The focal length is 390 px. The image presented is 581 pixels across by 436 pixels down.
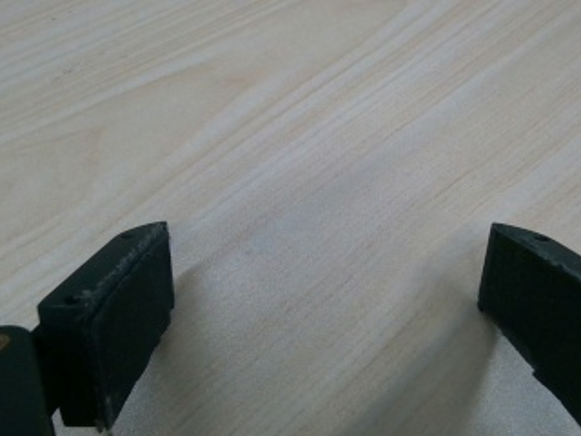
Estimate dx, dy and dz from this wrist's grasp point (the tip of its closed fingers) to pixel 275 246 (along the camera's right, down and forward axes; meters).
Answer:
(-0.015, 0.002, 0.001)

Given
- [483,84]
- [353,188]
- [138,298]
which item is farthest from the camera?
[483,84]

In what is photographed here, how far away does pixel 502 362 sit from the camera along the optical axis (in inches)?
3.89

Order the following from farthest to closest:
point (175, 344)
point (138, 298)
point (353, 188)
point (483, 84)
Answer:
point (483, 84) > point (353, 188) > point (175, 344) > point (138, 298)

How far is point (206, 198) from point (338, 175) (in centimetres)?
4.2

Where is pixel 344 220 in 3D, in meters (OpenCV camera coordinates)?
(0.016, 0.001, 0.118)

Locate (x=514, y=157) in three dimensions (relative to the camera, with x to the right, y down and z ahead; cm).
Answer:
(7.4, -2.0, 12.8)

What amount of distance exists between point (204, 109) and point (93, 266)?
82 millimetres

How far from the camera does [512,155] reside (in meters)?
0.128

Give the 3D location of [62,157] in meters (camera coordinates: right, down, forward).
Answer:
(-0.075, -0.020, 0.129)

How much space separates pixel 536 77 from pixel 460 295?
9.4cm

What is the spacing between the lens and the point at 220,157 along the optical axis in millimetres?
128

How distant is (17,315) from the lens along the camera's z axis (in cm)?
10.5

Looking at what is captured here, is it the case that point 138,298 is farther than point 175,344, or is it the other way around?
point 175,344

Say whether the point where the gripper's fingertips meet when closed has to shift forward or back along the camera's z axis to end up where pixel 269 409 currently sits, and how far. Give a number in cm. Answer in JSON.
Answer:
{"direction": "back", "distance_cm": 1.8}

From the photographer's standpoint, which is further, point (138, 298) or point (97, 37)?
point (97, 37)

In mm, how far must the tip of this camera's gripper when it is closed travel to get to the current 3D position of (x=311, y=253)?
6

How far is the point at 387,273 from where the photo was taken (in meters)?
0.110

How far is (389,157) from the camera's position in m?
0.128

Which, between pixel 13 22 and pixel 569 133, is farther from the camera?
pixel 13 22

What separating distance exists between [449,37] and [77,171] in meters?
0.147

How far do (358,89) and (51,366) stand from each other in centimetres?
12.4

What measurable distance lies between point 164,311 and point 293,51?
10.9 cm

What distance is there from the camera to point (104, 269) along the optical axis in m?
0.069

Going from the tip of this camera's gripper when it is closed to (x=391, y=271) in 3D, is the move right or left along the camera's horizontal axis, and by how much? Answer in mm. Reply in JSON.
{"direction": "right", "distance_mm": 18}

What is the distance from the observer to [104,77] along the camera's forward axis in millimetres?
146

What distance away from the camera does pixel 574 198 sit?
121 millimetres
